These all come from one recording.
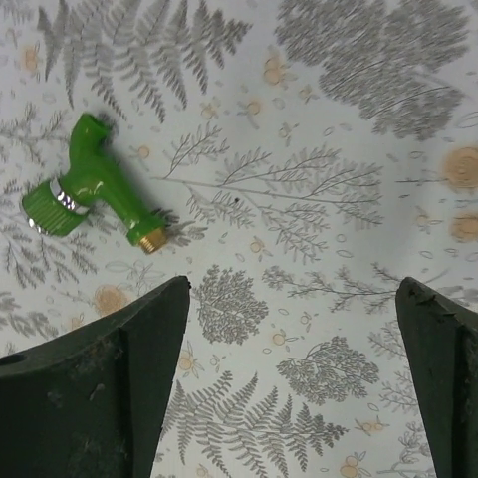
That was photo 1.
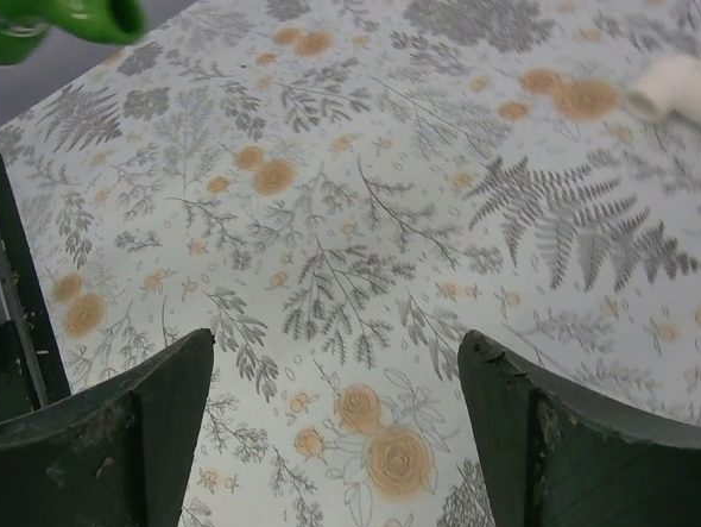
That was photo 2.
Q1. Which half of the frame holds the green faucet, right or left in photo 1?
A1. left

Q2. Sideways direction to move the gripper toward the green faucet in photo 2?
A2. left

